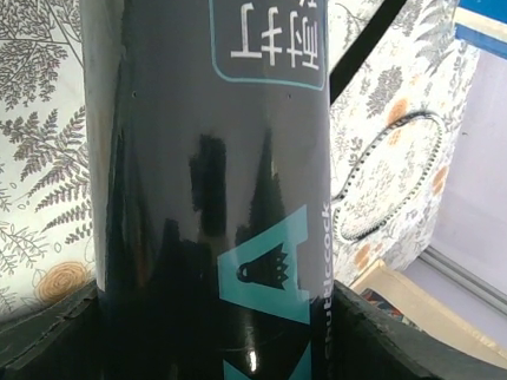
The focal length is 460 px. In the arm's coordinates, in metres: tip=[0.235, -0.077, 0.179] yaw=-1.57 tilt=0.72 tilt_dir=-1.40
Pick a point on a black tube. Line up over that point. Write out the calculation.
Black tube: at (210, 123)
Where the gripper would land: (11, 95)
Offset right in the image ≈ -0.008 m, ignoring height (the point only appears right of the landing spot because of the viewpoint)
Offset up in the image ≈ 0.066 m, ignoring height (the point only appears below the landing spot because of the viewpoint)
Image right, in the arm's axes = (cos(yaw), sin(yaw)) = (cos(-1.57), sin(-1.57)) = (0.001, -1.000)
Image up, in the arm's axes = (-sin(yaw), cos(yaw)) = (1.000, 0.001)
Move = offset right · image right + offset up · image up = -0.008 · (0.001, -1.000) + 0.066 · (1.000, 0.001) = (0.066, 0.008) m
New position = tip + move = (0.235, -0.077) + (0.066, 0.008) = (0.301, -0.069) m
Length of the move = √(0.066² + 0.008²) = 0.066 m
Lined up to begin with (within 0.02 m)? 0.066 ≥ 0.02, so no
